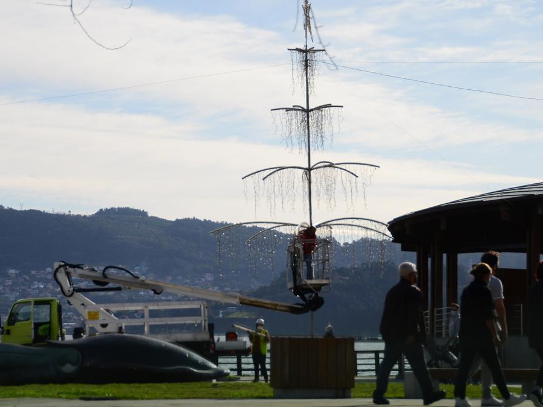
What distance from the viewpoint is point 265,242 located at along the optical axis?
30361 mm

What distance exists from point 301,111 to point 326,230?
354cm

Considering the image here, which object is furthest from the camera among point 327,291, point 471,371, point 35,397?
point 327,291

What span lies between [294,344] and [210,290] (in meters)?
17.4

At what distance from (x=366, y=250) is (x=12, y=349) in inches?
543

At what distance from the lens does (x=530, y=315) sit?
12.1m

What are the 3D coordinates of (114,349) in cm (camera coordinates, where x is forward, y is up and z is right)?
(2045, -286, -308)

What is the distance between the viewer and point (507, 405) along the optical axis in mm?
12137

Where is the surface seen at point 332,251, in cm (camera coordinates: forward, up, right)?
(2853, -130, 165)

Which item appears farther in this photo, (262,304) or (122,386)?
(262,304)

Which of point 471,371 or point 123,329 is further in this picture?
point 123,329

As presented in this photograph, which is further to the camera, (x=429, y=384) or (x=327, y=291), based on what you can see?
(x=327, y=291)

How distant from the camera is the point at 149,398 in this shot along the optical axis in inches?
590

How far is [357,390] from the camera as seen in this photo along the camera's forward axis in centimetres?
1830

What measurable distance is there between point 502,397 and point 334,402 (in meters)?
2.11

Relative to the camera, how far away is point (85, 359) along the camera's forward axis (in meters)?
20.1

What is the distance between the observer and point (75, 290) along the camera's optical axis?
31.6 m

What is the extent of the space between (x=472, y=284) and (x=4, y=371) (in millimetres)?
10514

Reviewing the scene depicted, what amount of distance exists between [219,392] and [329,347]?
3.28 m

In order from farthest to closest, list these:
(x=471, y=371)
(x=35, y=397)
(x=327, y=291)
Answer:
1. (x=327, y=291)
2. (x=35, y=397)
3. (x=471, y=371)

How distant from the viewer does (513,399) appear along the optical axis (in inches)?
475

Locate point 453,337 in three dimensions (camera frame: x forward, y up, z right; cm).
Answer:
(2408, -309, 417)

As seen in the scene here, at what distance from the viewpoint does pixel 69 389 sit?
17302 mm
